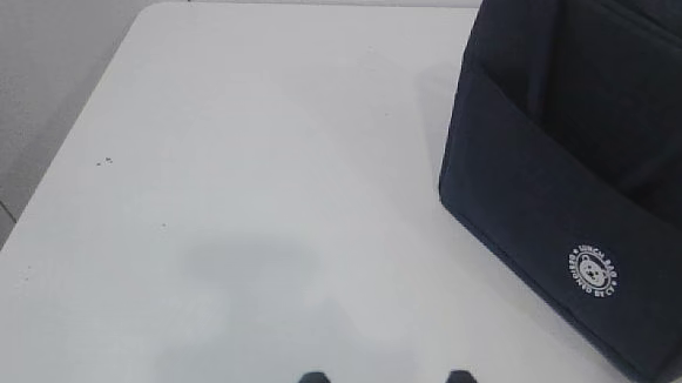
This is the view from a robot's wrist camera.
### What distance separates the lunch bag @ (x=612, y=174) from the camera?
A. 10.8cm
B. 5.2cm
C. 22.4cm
C

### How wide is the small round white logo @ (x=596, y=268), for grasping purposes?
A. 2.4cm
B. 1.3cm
A

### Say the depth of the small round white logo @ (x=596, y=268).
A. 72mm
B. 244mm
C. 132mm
B

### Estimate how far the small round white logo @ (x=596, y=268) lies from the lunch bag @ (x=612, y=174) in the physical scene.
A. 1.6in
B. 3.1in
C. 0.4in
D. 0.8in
A

